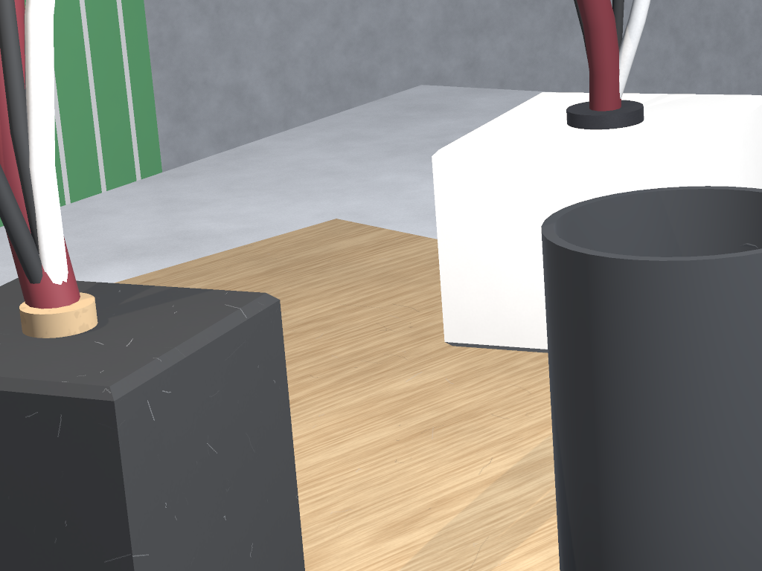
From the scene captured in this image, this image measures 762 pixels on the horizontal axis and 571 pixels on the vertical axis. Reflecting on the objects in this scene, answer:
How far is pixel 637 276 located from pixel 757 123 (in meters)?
0.284

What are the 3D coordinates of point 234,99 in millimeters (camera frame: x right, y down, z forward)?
(-300, -382, 4086)

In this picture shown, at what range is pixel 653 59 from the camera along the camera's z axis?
459.8 centimetres

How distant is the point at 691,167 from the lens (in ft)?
2.116

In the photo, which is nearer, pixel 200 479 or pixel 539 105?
pixel 200 479

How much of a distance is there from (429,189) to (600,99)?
0.813 ft

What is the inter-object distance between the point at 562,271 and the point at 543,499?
0.370 feet

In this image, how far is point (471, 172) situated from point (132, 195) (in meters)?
0.332

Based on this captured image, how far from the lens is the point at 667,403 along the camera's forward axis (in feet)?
1.486

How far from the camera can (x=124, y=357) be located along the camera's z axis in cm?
38.2

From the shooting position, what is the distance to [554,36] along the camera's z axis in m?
4.447

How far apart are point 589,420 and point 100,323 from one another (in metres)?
0.124

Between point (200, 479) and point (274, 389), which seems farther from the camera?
point (274, 389)

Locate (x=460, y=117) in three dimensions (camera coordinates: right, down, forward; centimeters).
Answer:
(4.3, -9.2, 109.0)

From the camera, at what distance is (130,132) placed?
4.338 feet

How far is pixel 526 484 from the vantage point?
1.865 ft

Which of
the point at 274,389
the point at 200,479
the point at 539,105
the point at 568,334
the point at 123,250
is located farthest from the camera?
the point at 123,250

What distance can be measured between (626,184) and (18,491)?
31.5 centimetres

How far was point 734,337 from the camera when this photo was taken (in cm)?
44.8

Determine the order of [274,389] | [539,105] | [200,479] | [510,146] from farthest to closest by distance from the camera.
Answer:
[539,105]
[510,146]
[274,389]
[200,479]

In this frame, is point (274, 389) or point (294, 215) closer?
point (274, 389)

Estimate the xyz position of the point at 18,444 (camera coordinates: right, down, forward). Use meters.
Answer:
(-0.069, 0.030, 0.377)

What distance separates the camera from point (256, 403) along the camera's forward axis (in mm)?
413
